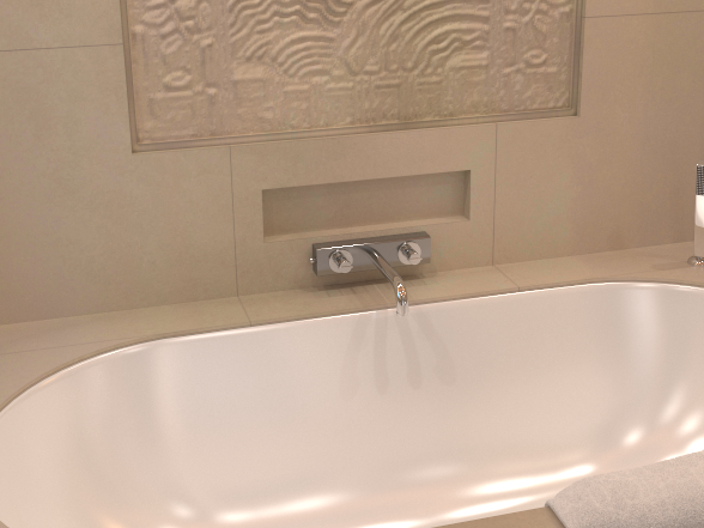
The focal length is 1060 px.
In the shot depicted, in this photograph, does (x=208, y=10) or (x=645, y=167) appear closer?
(x=208, y=10)

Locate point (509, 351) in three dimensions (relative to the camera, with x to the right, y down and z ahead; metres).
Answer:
(0.37, 0.20, 2.49)

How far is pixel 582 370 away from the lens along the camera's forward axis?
2538 millimetres

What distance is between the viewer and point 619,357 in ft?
8.38

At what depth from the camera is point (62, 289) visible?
7.72 feet

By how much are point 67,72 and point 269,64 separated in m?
0.44

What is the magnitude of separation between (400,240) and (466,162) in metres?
0.25

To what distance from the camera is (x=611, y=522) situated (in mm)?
1597

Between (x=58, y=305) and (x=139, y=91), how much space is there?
0.51 meters

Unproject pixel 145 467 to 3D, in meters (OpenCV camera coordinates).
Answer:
(-0.43, 0.43, 2.26)

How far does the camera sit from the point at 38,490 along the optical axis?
6.77 feet

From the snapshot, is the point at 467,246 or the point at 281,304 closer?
the point at 281,304

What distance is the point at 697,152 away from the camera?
269 centimetres

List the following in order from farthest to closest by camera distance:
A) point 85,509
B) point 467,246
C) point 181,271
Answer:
point 467,246 → point 181,271 → point 85,509

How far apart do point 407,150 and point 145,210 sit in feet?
2.02

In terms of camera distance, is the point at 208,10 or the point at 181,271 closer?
the point at 208,10

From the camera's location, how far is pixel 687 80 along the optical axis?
2610mm

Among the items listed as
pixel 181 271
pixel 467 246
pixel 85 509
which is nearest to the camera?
pixel 85 509

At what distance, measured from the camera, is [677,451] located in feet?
8.19

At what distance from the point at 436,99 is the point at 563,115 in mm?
330

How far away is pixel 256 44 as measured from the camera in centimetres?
231

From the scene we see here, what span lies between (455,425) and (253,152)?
0.77 m

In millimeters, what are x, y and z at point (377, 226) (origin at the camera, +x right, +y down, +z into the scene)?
(62, -89, 2541)
